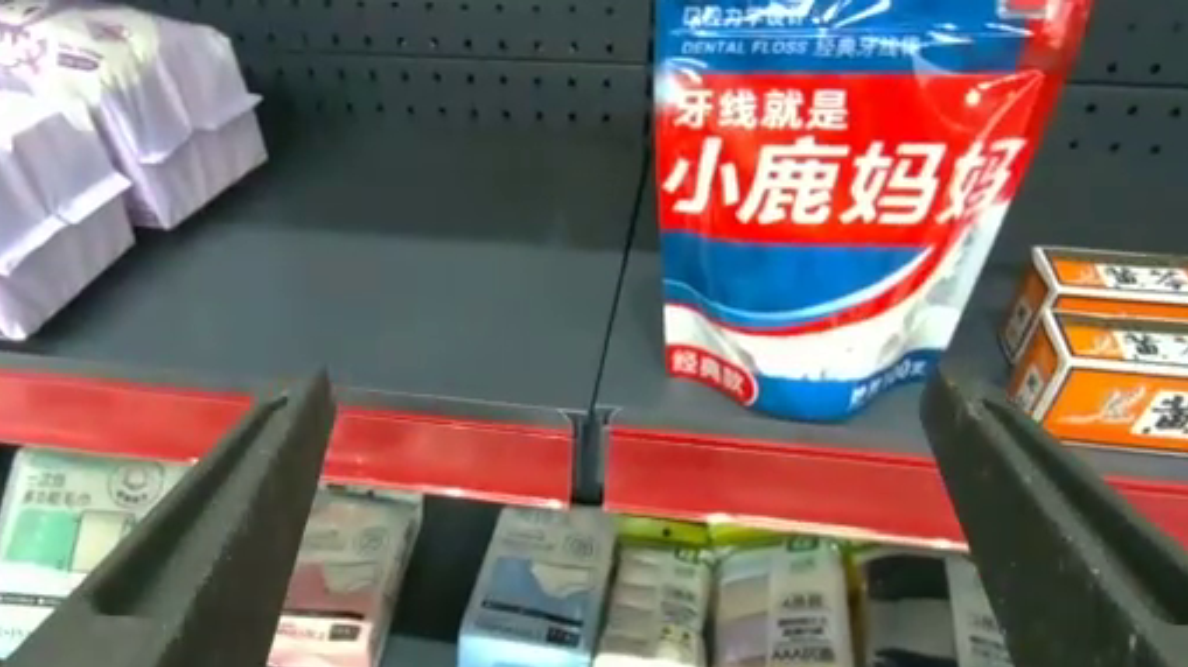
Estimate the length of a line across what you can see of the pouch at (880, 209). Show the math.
Real span ≈ 13.3 cm
Edge pixels: (657, 209), (1007, 209)
Apparent span = 1007 - 657 = 350 px
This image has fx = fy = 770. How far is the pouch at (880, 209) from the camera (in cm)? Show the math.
Distance from the camera = focal length * real span / apparent span = 770 * 13.3 / 350 = 29.3 cm
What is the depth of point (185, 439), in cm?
37.3
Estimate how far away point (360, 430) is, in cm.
35.1
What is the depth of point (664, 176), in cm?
29.1
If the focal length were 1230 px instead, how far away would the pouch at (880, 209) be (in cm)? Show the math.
Distance from the camera = focal length * real span / apparent span = 1230 * 13.3 / 350 = 46.7 cm
